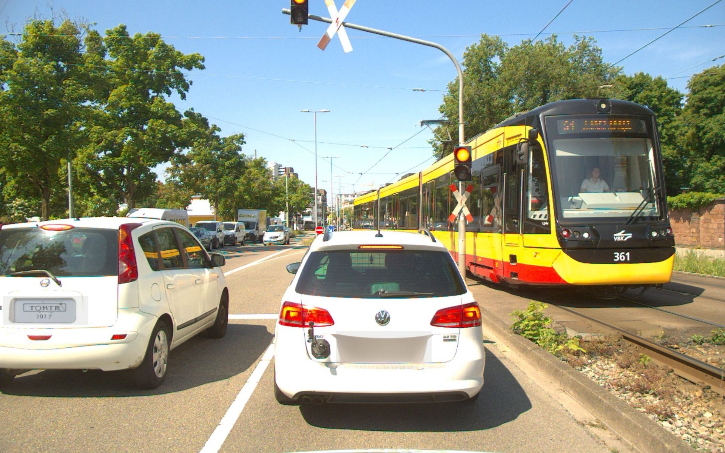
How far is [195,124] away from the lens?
3434 centimetres

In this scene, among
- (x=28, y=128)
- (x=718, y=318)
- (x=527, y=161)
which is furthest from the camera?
(x=28, y=128)

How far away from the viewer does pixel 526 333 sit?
771 cm

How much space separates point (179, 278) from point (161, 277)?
468mm

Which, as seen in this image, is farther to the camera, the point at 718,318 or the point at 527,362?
the point at 718,318

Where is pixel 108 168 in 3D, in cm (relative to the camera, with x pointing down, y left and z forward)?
(-276, 1383, 3241)

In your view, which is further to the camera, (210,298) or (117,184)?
(117,184)

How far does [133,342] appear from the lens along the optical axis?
524 cm

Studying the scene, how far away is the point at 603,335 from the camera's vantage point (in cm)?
765

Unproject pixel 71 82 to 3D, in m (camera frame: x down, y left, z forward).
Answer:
(-5.78, 12.79, 26.27)

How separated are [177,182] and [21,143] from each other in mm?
22562

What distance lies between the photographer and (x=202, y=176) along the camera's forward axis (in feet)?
152

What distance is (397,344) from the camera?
174 inches

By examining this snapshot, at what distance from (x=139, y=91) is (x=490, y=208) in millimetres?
27170

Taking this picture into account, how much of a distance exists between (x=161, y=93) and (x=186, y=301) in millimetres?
31078

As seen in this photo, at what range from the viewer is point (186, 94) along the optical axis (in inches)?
1396

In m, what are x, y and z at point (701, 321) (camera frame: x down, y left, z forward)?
(1.29, -4.56, 8.35)

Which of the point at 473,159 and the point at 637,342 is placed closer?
the point at 637,342

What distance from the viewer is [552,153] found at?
10.9m

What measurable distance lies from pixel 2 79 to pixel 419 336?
78.2 feet

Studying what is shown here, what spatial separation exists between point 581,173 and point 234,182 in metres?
45.9

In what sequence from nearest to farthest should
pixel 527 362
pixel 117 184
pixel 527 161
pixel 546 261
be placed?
pixel 527 362 < pixel 546 261 < pixel 527 161 < pixel 117 184

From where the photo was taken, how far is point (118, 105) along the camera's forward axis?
31.6 metres
